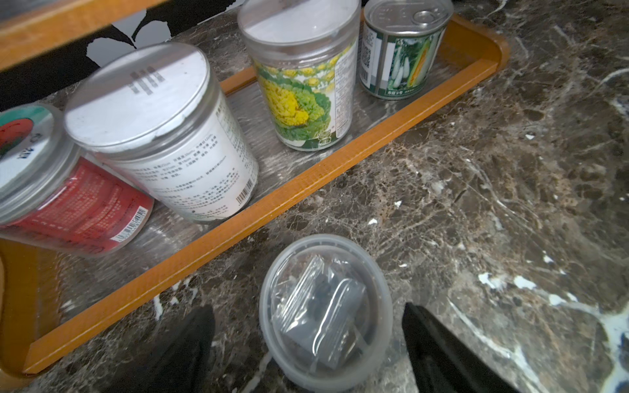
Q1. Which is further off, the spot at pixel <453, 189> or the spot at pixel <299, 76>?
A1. spot at pixel <453, 189>

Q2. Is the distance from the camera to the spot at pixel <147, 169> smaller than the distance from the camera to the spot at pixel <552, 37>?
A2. yep

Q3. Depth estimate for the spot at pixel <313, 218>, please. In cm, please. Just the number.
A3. 20.2

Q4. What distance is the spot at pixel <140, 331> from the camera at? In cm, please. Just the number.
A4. 17.5

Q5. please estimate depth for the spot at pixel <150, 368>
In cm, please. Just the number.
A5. 6.1

